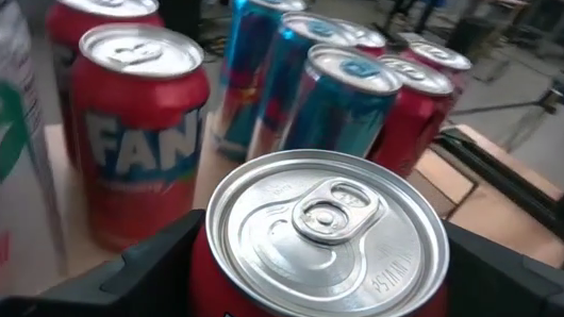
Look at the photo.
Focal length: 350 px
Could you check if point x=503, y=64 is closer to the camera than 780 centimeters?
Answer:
yes
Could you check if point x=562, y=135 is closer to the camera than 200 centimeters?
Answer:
no
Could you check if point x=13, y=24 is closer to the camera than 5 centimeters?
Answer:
no
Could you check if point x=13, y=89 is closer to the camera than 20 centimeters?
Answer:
yes
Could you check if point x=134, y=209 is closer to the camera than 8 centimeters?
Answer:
no
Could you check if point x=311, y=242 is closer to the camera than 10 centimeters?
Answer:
yes
